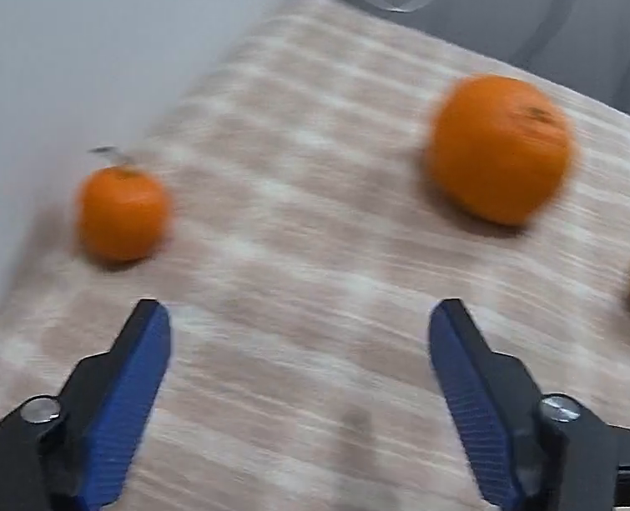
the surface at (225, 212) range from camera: 208 millimetres
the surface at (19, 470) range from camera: 63 millimetres
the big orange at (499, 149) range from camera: 198 millimetres
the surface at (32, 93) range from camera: 141 millimetres
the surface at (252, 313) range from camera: 178 millimetres
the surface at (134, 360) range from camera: 96 millimetres
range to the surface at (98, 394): 82 millimetres
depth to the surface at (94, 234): 168 millimetres
